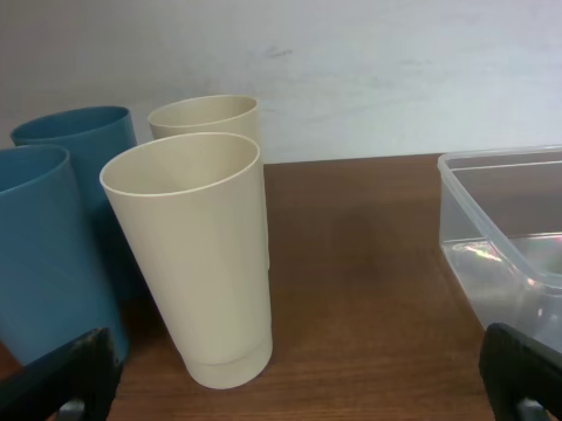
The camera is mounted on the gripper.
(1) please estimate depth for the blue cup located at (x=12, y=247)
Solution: ~211 mm.
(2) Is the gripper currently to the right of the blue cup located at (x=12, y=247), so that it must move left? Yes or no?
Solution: Yes.
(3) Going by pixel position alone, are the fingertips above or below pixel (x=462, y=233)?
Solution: Below.
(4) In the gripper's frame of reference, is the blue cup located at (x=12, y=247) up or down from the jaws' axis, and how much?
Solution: Down: 38 mm.
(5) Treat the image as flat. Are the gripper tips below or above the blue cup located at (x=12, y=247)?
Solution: Below.
